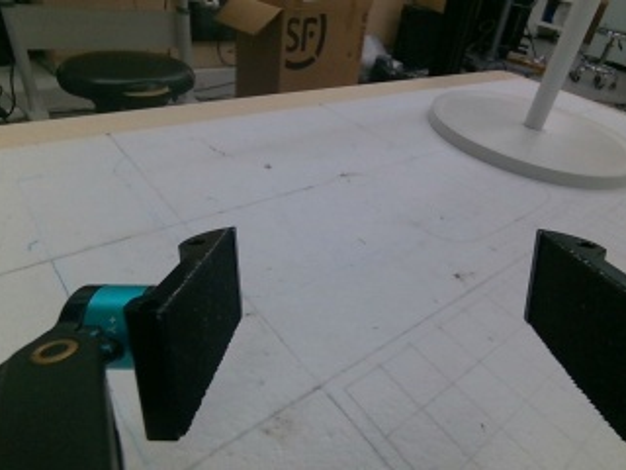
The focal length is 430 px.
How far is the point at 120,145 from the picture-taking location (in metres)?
0.31

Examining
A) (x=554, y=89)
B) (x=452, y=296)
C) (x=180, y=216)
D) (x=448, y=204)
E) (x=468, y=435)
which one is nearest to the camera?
(x=468, y=435)

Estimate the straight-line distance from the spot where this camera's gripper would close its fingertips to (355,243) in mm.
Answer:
131

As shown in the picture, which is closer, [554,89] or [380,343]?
[380,343]

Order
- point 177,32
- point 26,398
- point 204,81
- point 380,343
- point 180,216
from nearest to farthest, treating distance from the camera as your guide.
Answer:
point 26,398 < point 380,343 < point 180,216 < point 177,32 < point 204,81

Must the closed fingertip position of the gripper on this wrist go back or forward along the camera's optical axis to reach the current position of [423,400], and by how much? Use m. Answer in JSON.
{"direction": "forward", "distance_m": 0.051}

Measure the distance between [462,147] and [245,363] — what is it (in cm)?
29.0

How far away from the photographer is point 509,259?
246 millimetres

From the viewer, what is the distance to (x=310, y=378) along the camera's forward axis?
168mm

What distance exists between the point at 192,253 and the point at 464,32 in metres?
1.47

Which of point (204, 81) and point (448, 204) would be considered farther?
point (204, 81)

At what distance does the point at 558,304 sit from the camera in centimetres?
8.9

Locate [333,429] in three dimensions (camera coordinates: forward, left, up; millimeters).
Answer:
(151, -8, -69)

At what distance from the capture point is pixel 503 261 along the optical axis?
0.802 feet

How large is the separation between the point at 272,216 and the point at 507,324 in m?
0.14

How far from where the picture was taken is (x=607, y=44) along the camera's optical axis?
4166 millimetres

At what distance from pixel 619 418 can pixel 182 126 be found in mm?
341

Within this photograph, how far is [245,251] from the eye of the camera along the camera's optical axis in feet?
0.75

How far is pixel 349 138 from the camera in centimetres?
36.9

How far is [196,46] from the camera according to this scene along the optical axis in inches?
97.61

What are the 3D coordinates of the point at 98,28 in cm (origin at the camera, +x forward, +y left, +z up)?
(165.5, 80.6, 78.1)

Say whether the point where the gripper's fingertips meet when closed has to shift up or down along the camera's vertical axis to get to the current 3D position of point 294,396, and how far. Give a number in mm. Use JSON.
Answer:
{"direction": "down", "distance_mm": 53}

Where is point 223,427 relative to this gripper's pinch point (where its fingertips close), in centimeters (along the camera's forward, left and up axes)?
(3.6, 4.8, -5.9)

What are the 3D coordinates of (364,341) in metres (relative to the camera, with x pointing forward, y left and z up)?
(0.185, -0.023, -0.047)

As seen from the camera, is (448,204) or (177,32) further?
(177,32)

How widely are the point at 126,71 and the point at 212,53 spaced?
1.66m

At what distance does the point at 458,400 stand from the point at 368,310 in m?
0.06
